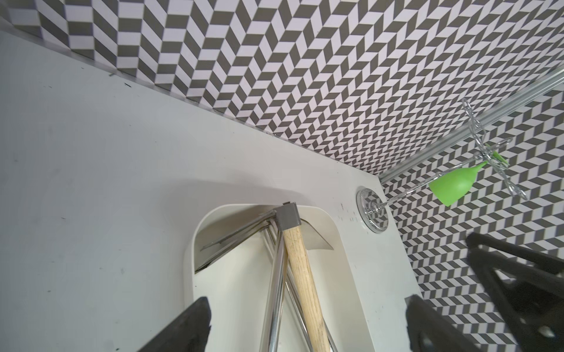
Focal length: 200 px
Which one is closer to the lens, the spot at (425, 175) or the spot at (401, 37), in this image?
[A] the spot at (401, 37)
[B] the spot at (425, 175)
A
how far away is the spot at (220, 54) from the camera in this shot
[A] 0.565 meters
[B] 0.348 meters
B
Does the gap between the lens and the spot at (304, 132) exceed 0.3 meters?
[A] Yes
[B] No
A
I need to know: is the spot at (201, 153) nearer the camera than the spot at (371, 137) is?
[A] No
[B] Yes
B
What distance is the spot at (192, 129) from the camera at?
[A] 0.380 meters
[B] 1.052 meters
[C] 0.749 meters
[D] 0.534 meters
A
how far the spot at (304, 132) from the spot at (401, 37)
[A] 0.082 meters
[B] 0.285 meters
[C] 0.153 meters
B
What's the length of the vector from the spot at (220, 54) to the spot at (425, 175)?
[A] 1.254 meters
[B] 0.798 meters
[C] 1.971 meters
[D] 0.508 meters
B
